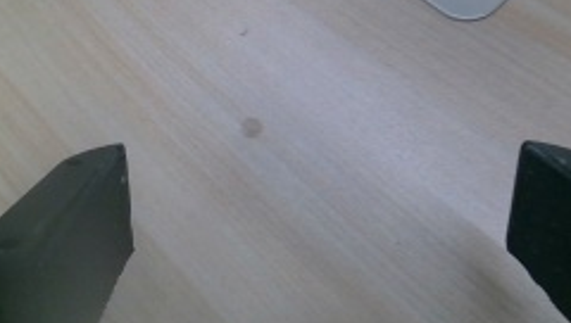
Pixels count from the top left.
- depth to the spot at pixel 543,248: 4 inches
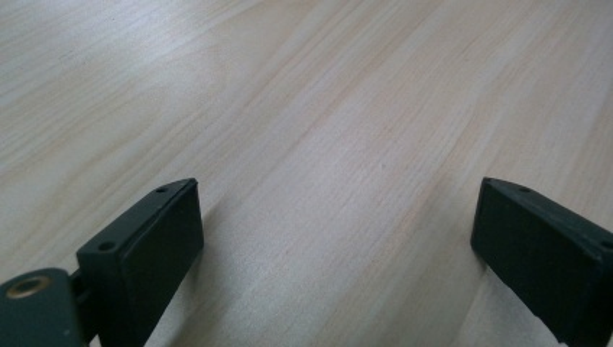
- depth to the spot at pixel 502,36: 6 inches
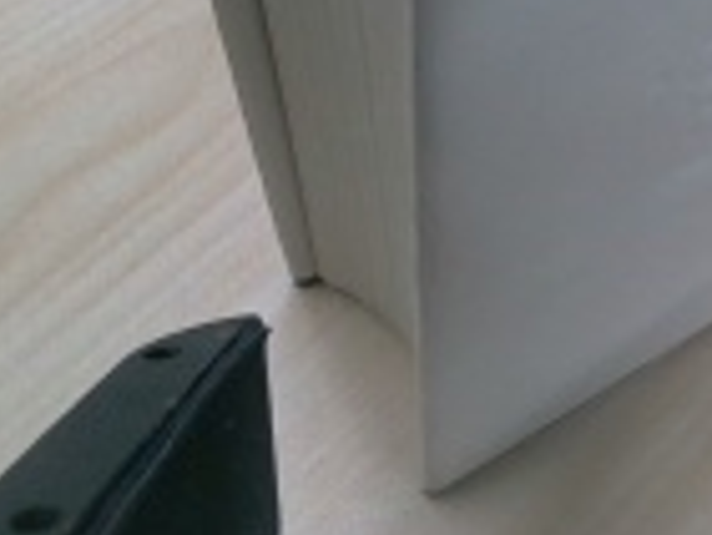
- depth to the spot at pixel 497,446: 7 inches
